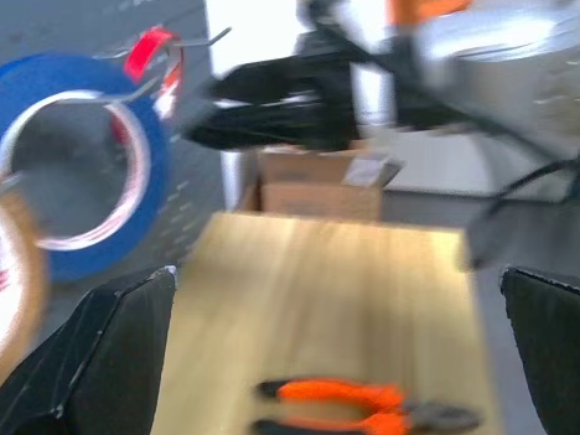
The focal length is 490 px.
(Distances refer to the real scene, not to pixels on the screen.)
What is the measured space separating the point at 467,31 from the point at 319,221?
0.970 feet

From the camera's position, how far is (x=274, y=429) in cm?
30.6

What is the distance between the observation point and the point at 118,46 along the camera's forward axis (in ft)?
1.122

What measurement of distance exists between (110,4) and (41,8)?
2.76 inches

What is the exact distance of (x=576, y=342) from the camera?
0.077 metres

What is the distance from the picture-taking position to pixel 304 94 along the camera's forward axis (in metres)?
0.300

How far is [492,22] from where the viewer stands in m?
0.264

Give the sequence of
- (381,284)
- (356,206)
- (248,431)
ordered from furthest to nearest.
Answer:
(356,206), (381,284), (248,431)

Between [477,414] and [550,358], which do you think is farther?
[477,414]

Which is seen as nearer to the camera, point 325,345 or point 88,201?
point 88,201

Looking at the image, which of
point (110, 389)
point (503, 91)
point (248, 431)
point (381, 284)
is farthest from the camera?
point (381, 284)

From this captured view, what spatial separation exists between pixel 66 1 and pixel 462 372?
13.94 inches

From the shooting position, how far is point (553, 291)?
85 millimetres

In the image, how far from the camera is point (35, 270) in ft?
0.721

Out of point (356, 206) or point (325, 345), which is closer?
point (325, 345)

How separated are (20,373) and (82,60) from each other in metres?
0.212

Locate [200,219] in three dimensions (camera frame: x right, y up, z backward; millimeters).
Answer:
(-92, -3, -503)

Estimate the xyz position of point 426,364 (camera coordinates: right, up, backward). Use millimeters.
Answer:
(101, -110, -355)

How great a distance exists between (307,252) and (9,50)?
0.310 meters

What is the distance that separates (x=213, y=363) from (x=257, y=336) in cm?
4.2

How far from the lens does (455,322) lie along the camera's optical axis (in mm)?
395

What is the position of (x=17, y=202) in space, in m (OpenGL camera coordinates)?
(-0.116, 0.006, -0.210)

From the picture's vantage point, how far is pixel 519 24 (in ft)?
0.842
